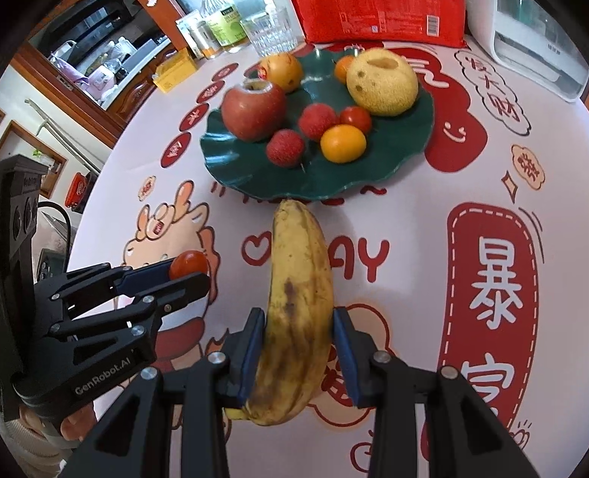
### What's the z-distance of the point at (175, 364) from the camera? I need it in millimetres. Reply in plain English.
Relative to the camera, the point at (175, 364) sits at a depth of 173 mm.

### What is the depth value of the point at (298, 255)? I need it in millimetres. Reply in plain English.
Relative to the camera, the point at (298, 255) sits at a depth of 118 mm.

### Please identify which of the point at (376, 155) and the point at (408, 308) is nearest the camera. Reply in plain English.
Of the point at (376, 155) and the point at (408, 308), the camera is closer to the point at (408, 308).

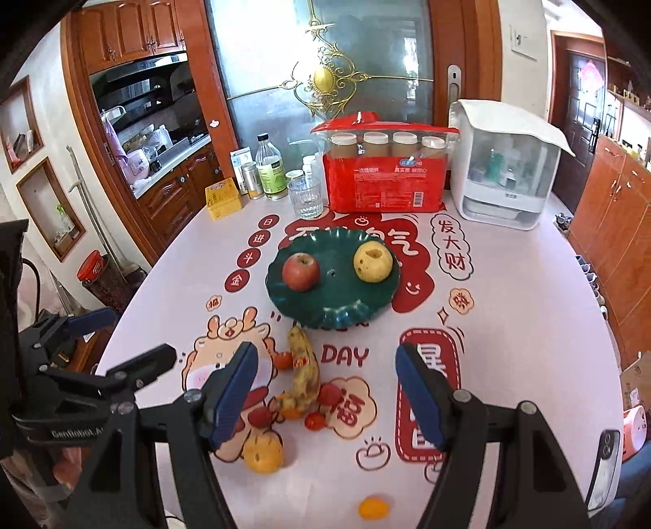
### What's the z-distance of the point at (190, 193) from the camera? I need it in millimetres. Reply in plain English.
Relative to the camera, the point at (190, 193) sits at a depth of 1516 mm.

### What is the depth value of the point at (447, 343)? I need it in millimetres. Reply in plain English.
Relative to the camera, the point at (447, 343) sits at a depth of 349 mm.

### Please identify which of the point at (219, 419) and the point at (483, 372) is nearest the camera. Reply in plain English.
Of the point at (219, 419) and the point at (483, 372), the camera is closer to the point at (219, 419).

